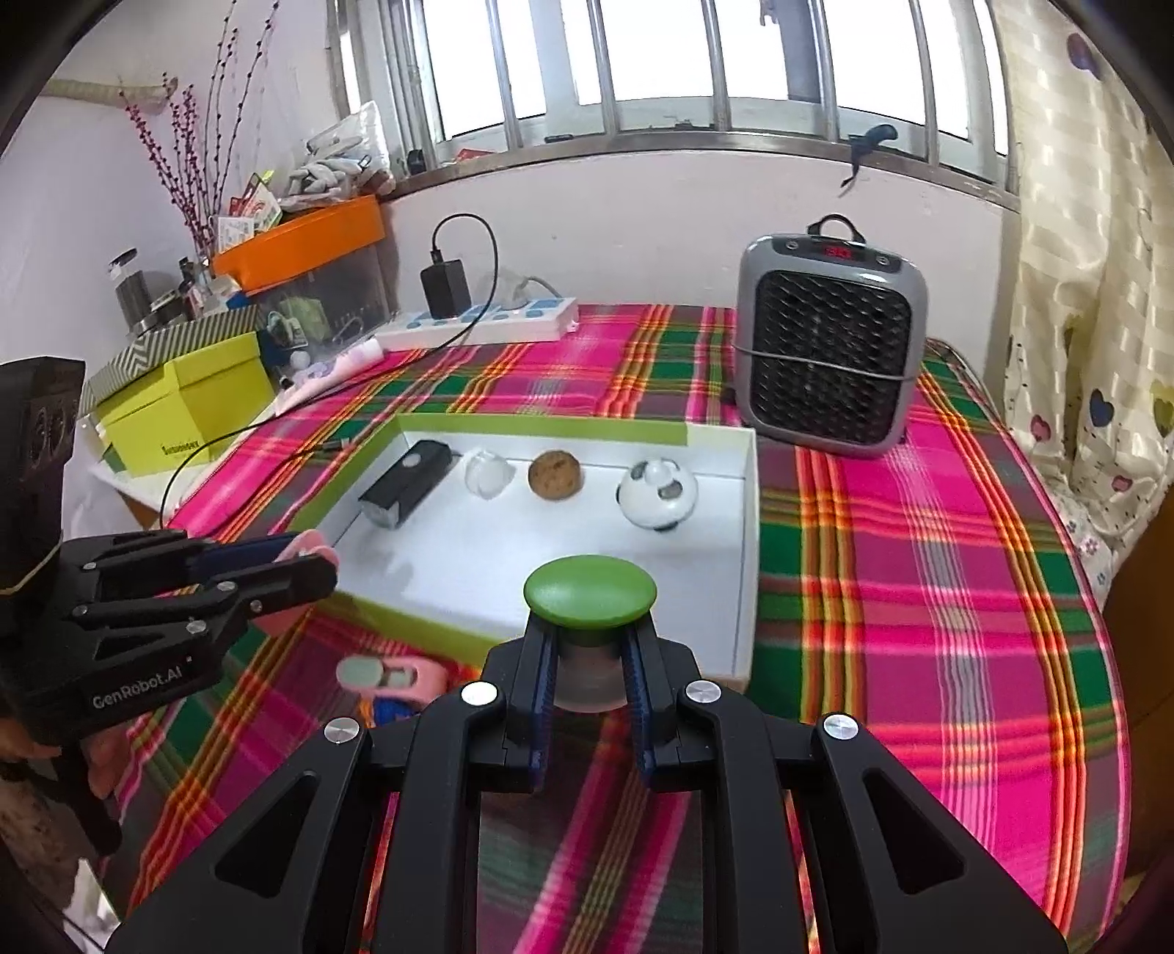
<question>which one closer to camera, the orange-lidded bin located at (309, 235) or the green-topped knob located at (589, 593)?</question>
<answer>The green-topped knob</answer>
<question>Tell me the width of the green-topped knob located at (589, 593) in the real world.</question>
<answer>3 cm</answer>
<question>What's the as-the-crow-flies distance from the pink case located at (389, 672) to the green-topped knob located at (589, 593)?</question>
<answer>11 cm</answer>
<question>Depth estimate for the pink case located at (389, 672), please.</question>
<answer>17 cm</answer>
